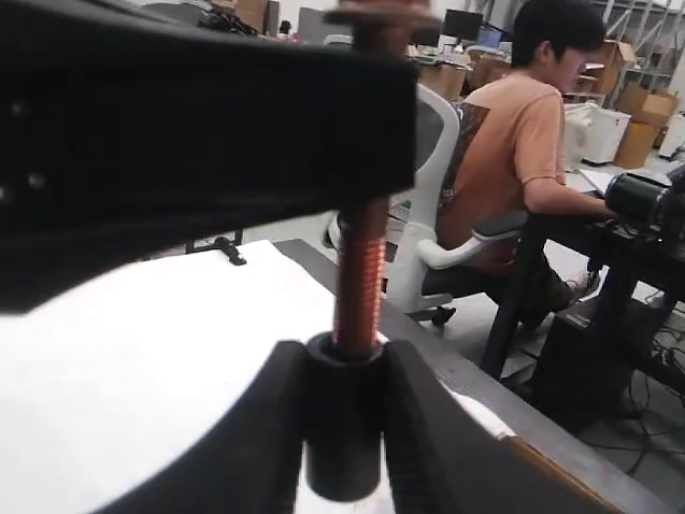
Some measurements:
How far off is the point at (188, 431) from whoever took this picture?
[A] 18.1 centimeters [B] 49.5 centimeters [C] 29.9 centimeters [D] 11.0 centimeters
B
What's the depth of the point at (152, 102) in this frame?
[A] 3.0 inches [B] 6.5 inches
A
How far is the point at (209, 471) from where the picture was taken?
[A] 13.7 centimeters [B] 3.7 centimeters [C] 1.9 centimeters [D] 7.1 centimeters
D
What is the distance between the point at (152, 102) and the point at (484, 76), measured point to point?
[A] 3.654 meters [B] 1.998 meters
A
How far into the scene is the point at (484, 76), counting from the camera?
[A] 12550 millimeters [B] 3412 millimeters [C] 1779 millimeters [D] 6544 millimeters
B
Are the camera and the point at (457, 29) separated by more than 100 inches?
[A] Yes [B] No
A
